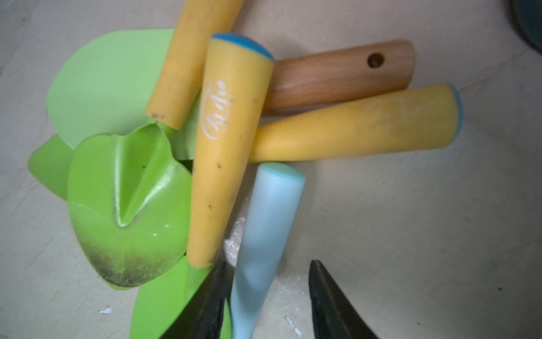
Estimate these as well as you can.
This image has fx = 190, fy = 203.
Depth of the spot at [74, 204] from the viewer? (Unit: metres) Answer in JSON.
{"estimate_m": 0.099}
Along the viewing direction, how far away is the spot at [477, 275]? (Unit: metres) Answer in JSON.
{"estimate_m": 0.110}
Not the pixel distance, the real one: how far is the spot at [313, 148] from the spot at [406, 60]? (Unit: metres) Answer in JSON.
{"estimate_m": 0.049}
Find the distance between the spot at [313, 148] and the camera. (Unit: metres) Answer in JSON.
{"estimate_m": 0.087}
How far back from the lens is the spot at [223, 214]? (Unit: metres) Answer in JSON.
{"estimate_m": 0.089}
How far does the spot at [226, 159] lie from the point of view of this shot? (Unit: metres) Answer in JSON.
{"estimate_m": 0.077}
